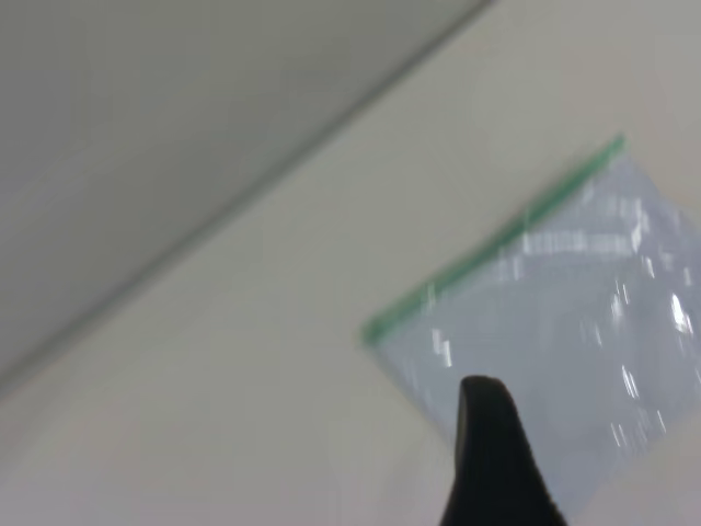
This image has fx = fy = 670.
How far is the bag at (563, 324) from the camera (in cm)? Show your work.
Actual size ≈ 22.0 cm
Edge pixels: (492, 238), (658, 438)
Size in pixels = √((658 − 492)² + (438 − 238)²) = 260 px
Depth = focal length × actual size ÷ size in pixels = 670 × 22.0 ÷ 260 = 56.7 cm
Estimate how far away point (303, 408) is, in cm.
60.3
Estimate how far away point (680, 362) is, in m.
0.59
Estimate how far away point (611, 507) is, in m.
0.55
